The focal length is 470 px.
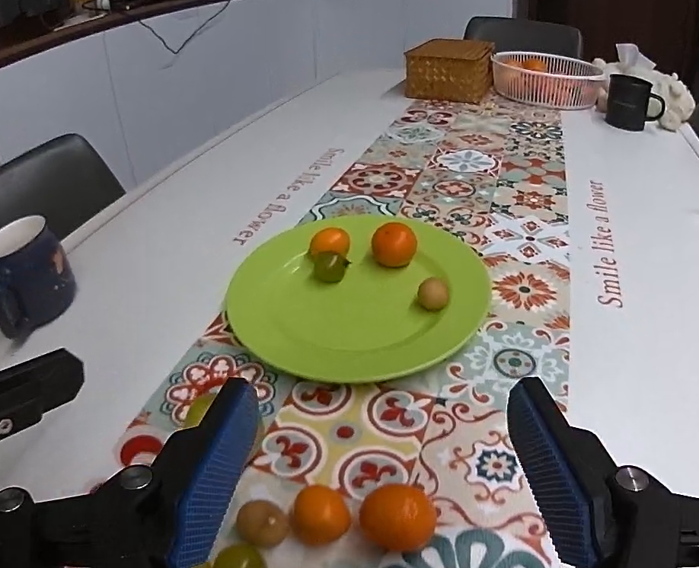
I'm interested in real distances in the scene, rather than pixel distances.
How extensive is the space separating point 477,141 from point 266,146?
33.4 cm

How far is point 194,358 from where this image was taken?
357mm

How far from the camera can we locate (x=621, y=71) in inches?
31.89

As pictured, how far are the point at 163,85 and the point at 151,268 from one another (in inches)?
38.75

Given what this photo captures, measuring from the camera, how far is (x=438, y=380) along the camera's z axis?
326 millimetres

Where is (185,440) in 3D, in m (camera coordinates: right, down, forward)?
(-0.035, 0.034, 0.092)

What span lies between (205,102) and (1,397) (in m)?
1.468

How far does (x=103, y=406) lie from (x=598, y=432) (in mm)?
357

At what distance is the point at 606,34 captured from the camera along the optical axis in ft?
5.930

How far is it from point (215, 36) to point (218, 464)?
1556 mm

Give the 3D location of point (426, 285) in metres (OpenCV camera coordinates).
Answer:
(0.062, 0.002, 0.373)

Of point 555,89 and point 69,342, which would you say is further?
point 555,89

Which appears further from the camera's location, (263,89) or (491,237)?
(263,89)

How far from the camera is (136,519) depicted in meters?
0.068

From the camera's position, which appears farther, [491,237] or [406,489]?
[491,237]

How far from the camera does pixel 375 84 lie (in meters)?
1.000

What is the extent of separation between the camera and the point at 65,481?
264mm

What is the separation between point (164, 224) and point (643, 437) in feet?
1.749

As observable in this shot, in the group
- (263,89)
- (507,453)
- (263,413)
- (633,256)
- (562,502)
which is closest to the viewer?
(562,502)

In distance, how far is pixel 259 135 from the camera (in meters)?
0.762

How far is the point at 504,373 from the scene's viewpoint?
323mm

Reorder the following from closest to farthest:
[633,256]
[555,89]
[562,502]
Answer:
[562,502]
[633,256]
[555,89]

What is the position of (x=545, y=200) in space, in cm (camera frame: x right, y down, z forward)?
(23.4, -9.9, 52.3)
